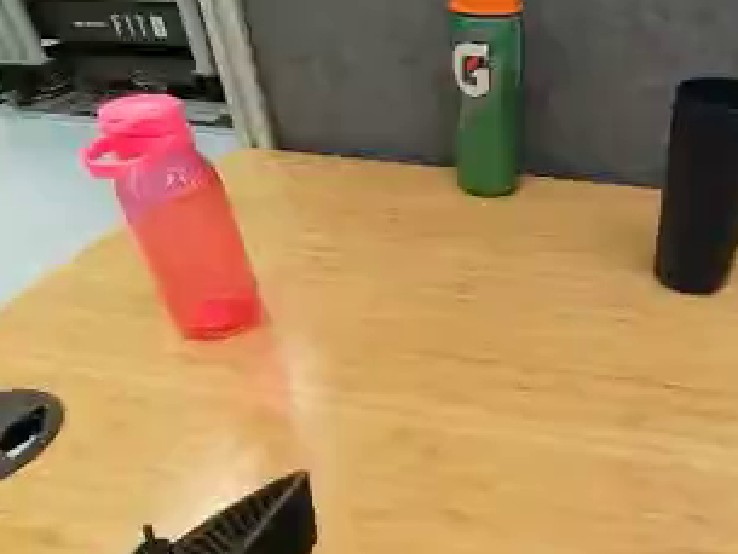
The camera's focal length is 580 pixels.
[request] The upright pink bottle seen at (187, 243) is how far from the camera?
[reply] 46.4 centimetres
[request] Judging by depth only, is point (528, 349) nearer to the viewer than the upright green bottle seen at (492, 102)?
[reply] Yes
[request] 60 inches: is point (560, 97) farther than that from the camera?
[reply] No
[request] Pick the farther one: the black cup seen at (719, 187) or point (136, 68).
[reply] Point (136, 68)
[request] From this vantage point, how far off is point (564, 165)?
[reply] 72.6 centimetres
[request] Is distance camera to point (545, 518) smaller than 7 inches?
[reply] No
